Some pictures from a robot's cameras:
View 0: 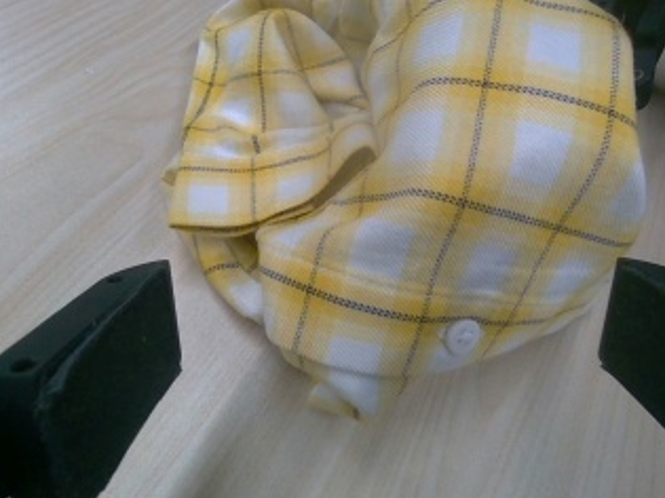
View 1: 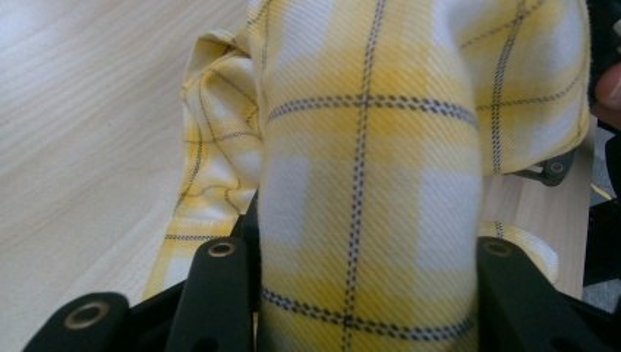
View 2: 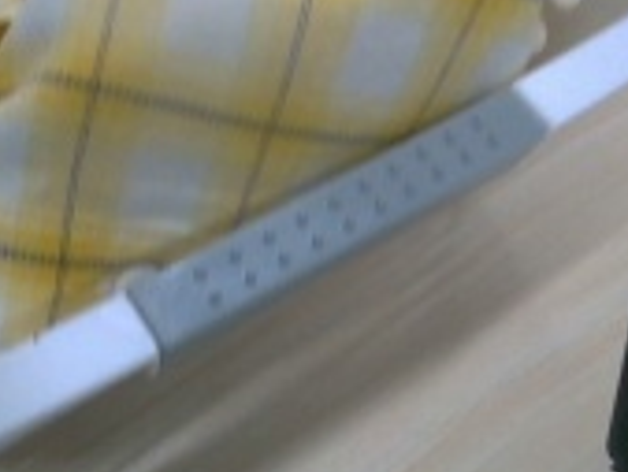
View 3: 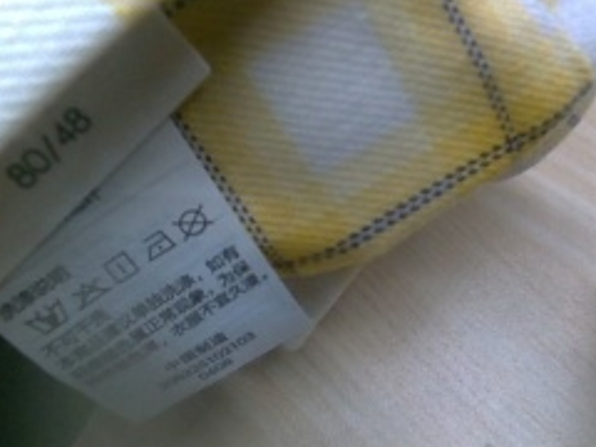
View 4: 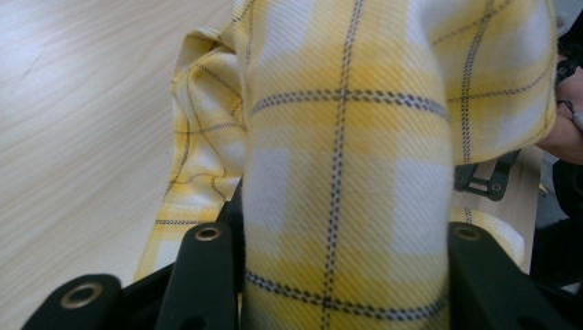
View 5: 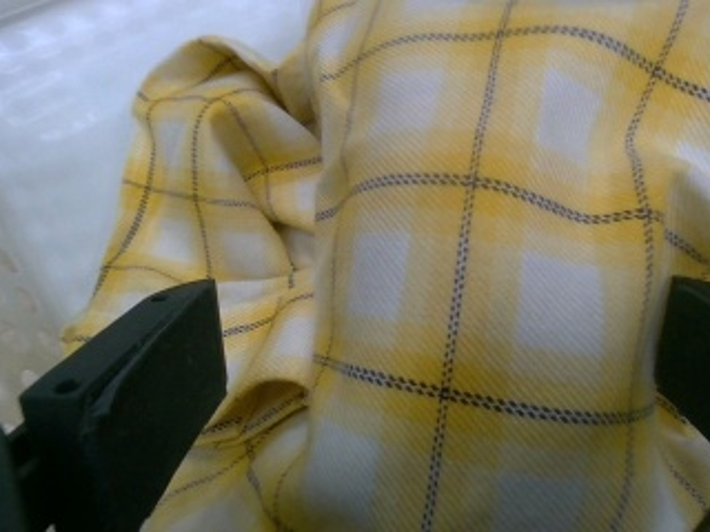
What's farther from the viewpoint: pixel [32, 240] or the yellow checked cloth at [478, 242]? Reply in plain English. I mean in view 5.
Probably pixel [32, 240].
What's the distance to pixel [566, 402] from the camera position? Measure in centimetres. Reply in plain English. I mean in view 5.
I'd say 6.5 centimetres.
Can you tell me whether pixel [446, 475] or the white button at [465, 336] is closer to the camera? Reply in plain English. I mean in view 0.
The white button at [465, 336] is closest.
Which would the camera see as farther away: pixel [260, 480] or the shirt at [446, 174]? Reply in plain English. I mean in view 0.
Pixel [260, 480] sits farther back.
